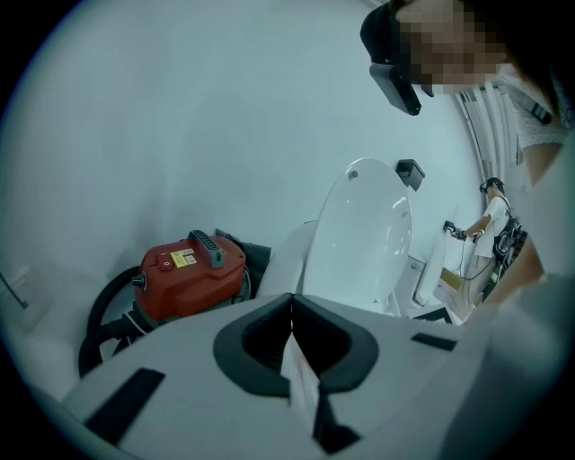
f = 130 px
The surface at x=360, y=173 and the surface at x=290, y=165: which one is nearer to the camera? Reply in plain English. Between the surface at x=360, y=173 and the surface at x=290, y=165, the one closer to the camera is the surface at x=360, y=173.
Give the depth of the surface at x=248, y=311 relative to the camera. In cm, please. Reply in plain English. The surface at x=248, y=311 has a depth from the camera of 7.5 cm.
Need the farther of the surface at x=255, y=321 and the surface at x=278, y=167 from the camera. Reply in plain English. From the camera's viewpoint, the farther of the surface at x=255, y=321 and the surface at x=278, y=167 is the surface at x=278, y=167.
